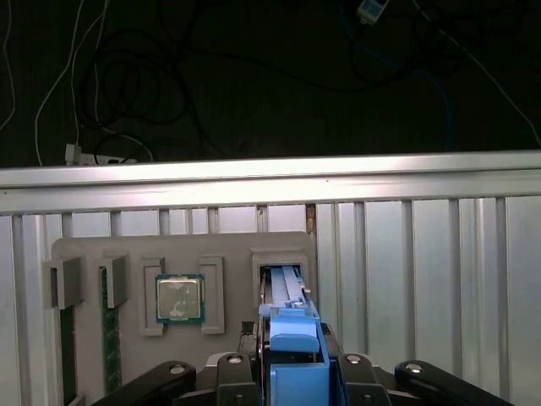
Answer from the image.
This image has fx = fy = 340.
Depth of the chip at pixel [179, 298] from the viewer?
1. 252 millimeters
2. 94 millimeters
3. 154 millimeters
1.
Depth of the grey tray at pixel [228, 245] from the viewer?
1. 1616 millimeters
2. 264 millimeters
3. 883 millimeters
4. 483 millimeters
2.
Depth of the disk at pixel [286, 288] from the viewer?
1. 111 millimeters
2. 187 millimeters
2.
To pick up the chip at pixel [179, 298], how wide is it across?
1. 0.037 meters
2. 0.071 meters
1.
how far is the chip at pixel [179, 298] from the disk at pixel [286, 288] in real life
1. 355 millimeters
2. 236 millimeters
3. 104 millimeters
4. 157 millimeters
3.
